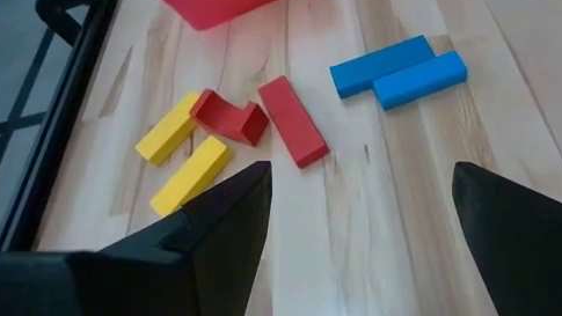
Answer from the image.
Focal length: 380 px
[request] Knock the red block at (298, 132) into the yellow oblong block at (192, 178): which way does the yellow oblong block at (192, 178) go on camera, right or left?
[reply] Left.
[request] Suppose the camera faces due south. Is the long blue oblong block at (411, 83) on the east or west side of the yellow oblong block at (192, 178)?
[reply] West.
[request] If grasping right here misses the long blue oblong block at (411, 83), should the retry be further to the right or left in the camera view?
[reply] Right.
